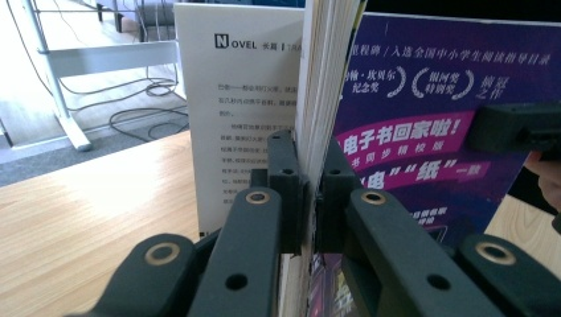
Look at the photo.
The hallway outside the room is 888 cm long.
Figure out the depth difference between pixel (x=94, y=181) and the closer purple cover @ (x=424, y=132)
I need it in cm. Answer: 22.5
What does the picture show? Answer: A black gripper is closed around the edge of a book standing on a wooden table, with a white page or cover and a purple cover with Chinese text behind it.
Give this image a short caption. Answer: Gripper holding a book upright
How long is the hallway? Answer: 888 cm
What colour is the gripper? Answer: The gripper is black.
Tell me the distance from the viewpoint to pixel (x=107, y=160). I need it in cm. Answer: 41.8
How far does the camera sit from pixel (x=37, y=198), in cm? Answer: 34.2
